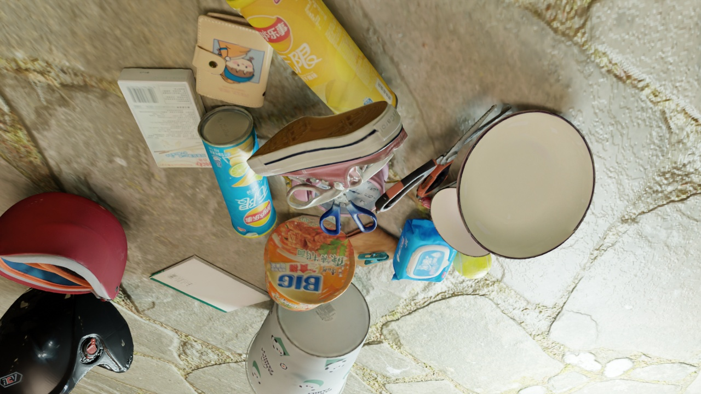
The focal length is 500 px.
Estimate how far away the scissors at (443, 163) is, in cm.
66.6
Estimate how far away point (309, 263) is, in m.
0.793
